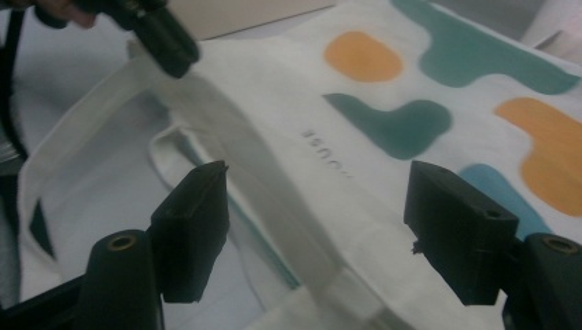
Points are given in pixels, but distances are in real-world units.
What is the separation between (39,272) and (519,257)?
0.240 metres

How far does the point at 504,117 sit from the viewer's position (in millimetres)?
274

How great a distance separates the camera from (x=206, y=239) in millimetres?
76

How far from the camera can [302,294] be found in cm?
16.7

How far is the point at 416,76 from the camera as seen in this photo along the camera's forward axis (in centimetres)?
31.9

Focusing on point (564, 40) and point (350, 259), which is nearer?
point (350, 259)

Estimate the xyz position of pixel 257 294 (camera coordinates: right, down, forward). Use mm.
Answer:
(-19, 76, 175)

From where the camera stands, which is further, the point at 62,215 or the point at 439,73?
the point at 439,73

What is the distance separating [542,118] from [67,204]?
0.399 meters

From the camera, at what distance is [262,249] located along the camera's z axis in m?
0.190

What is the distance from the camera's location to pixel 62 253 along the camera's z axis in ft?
0.623

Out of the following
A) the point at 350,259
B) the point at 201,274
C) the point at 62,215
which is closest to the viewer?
the point at 201,274

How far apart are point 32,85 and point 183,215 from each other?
342 mm

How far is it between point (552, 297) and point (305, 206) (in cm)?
14.4

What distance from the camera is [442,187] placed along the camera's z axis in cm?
8.3

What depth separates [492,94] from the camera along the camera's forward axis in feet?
0.965

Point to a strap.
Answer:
(275, 171)

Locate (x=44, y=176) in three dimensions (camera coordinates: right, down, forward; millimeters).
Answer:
(-187, 9, 225)
